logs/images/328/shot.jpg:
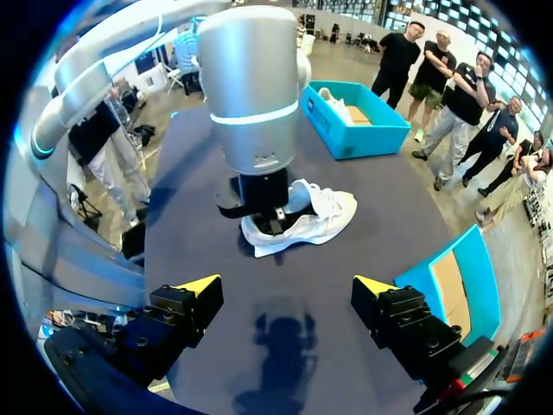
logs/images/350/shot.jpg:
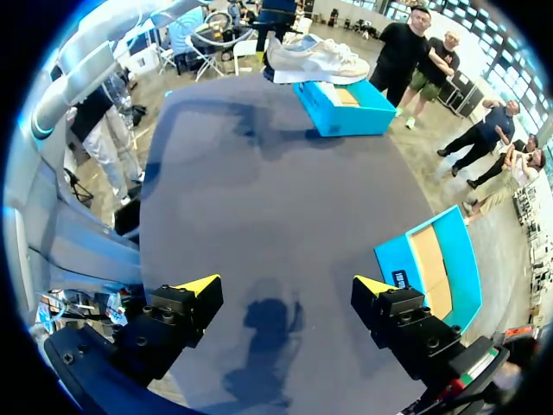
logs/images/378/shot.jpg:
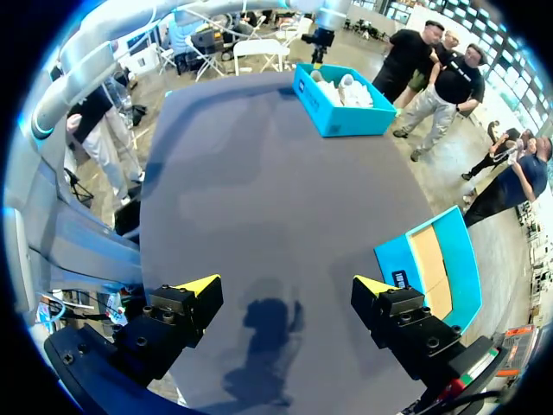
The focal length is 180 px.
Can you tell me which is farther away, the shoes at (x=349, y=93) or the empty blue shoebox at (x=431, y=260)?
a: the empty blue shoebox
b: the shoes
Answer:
b: the shoes
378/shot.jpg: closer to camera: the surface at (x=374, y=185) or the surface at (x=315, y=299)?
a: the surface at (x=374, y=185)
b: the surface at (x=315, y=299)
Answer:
b: the surface at (x=315, y=299)
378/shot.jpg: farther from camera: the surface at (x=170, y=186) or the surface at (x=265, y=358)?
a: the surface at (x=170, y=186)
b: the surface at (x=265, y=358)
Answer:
a: the surface at (x=170, y=186)
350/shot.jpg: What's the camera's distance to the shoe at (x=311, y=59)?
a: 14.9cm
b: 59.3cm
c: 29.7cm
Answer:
c: 29.7cm
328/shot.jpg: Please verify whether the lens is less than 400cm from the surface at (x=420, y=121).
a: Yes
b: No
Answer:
a: Yes
